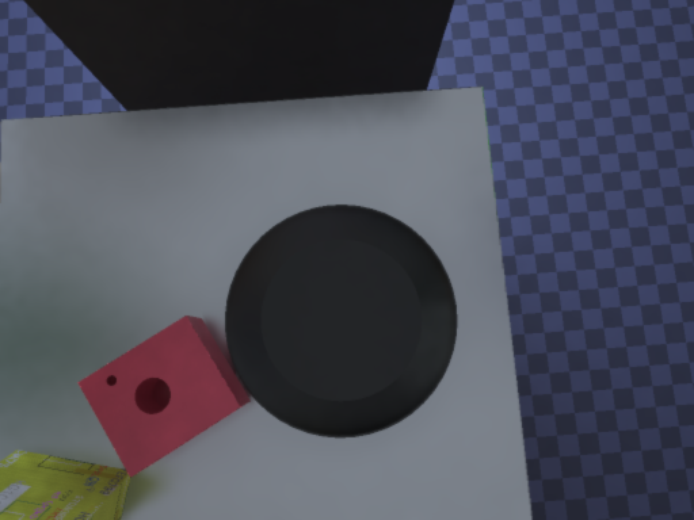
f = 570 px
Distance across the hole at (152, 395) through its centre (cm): 3.5 centimeters
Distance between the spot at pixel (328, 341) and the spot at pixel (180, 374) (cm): 15.6 centimeters
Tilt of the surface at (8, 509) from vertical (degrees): 15°
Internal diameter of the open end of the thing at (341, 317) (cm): 24.0 centimeters
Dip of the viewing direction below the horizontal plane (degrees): 81°
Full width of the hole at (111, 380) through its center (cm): 1.0 centimeters
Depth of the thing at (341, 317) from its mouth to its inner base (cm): 2.0 centimeters
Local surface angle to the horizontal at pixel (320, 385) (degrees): 0°
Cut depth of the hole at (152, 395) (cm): 5.4 centimeters
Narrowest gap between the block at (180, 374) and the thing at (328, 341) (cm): 0.6 centimeters
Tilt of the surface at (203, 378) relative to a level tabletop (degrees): 0°
